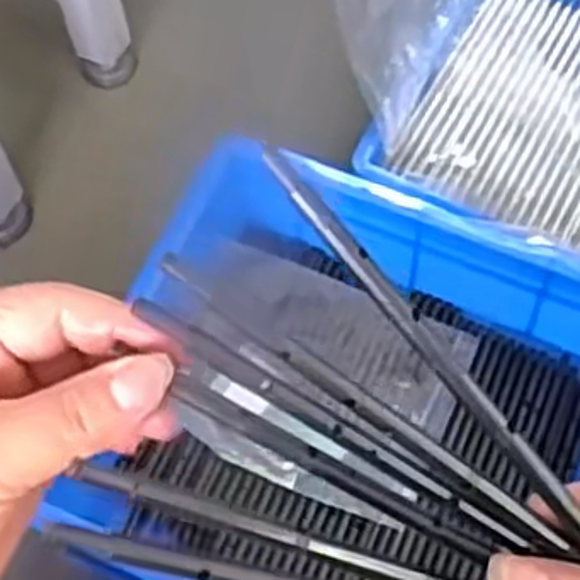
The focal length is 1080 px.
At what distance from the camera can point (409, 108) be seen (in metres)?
0.934

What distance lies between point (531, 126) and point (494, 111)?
35mm

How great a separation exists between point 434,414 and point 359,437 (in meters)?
0.480

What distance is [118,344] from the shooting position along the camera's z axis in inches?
12.86

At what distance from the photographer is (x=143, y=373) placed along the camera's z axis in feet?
1.038

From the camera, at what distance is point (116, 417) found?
31.4 cm

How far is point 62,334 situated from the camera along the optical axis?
327 mm

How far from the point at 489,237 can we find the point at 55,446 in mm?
502

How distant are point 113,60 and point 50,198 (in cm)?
15.4

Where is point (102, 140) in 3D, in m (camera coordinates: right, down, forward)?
(-0.187, -0.150, 1.071)

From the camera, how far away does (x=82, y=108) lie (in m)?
1.076

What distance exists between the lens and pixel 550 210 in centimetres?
90.8

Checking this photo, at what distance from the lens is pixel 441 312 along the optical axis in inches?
31.83

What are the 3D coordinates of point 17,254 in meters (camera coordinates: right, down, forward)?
(-0.259, -0.035, 1.026)

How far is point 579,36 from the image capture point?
99.6 centimetres

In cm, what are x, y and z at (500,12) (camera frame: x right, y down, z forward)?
(19.5, -25.7, 98.9)

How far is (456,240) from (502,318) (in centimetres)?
8.2

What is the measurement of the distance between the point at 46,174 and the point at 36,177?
0.010 m
